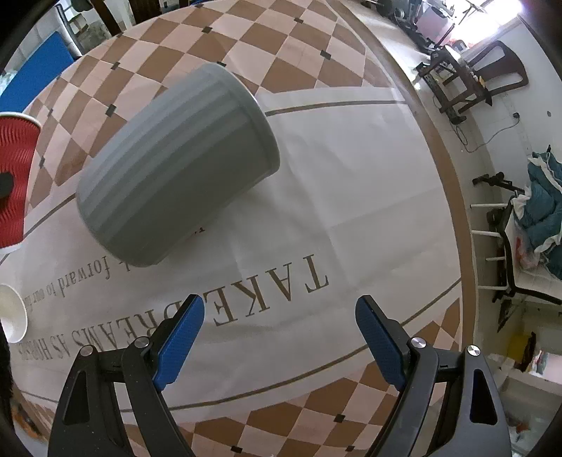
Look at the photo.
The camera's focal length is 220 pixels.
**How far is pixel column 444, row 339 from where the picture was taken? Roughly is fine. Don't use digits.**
Nineteen centimetres.

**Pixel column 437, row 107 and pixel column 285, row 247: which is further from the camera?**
Pixel column 437, row 107.

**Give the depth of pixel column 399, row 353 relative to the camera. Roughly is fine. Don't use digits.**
Six centimetres.

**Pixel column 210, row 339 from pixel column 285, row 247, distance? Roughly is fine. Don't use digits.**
Ten centimetres.

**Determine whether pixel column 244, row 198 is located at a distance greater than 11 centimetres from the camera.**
Yep.

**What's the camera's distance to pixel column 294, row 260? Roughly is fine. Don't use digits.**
Seventeen centimetres.

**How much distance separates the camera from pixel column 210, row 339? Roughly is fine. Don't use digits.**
Fifteen centimetres.

